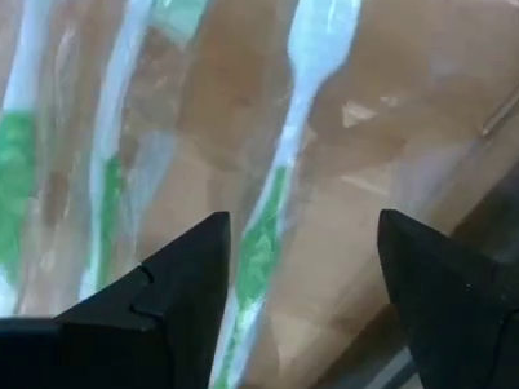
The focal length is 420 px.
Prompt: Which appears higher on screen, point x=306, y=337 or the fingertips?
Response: The fingertips are higher in the camera image.

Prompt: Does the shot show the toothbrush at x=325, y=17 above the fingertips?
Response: Yes.

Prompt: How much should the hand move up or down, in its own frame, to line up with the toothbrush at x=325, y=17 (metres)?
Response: Shift 0.05 metres up.

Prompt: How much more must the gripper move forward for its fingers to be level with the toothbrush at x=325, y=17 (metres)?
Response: Estimated 0.02 metres.

